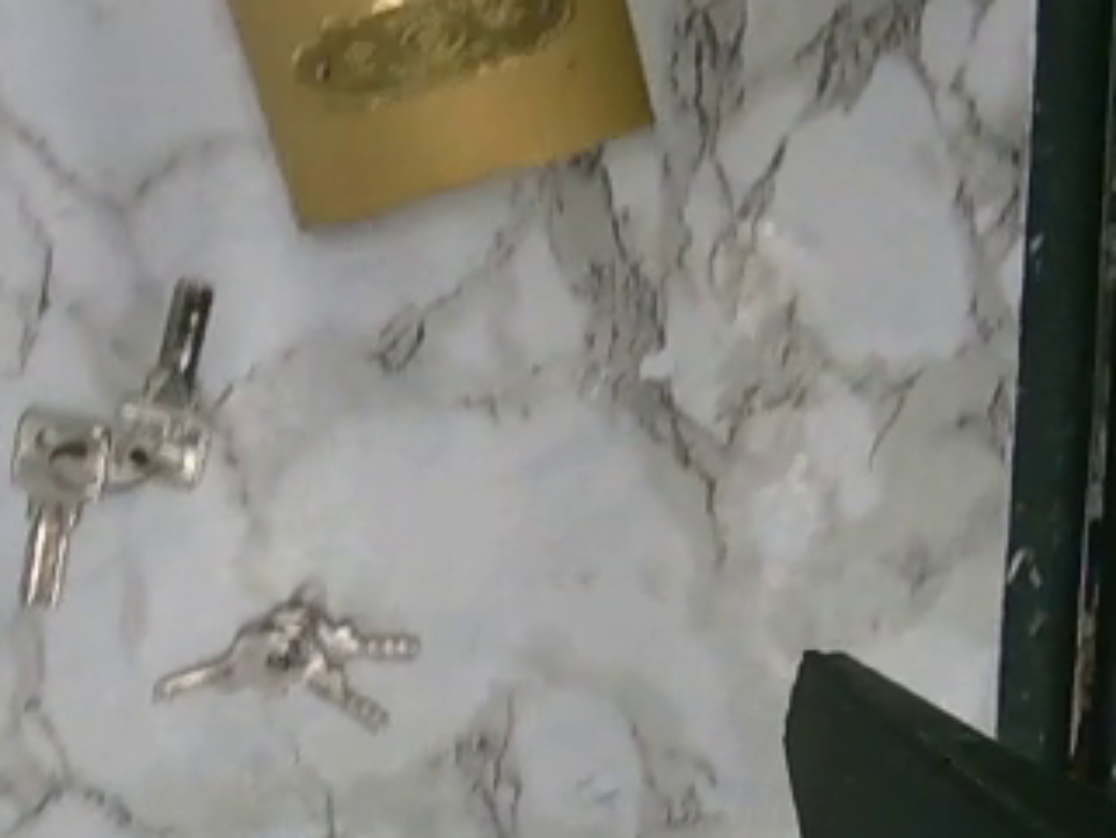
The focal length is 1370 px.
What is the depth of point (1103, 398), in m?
0.276
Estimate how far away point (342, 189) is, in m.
0.242
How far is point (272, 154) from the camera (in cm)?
25.4
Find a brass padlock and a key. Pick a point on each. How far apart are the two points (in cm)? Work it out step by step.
Brass padlock: at (439, 39), depth ≈ 23.3 cm
Key: at (60, 457), depth ≈ 27.0 cm
Offset in the image plane ≈ 10.3 cm
Depth offset = 27.0 − 23.3 = 3.7 cm
Distance = √(offset in the image plane² + depth offset²) = √(10.3² + 3.7²) = 10.9 cm
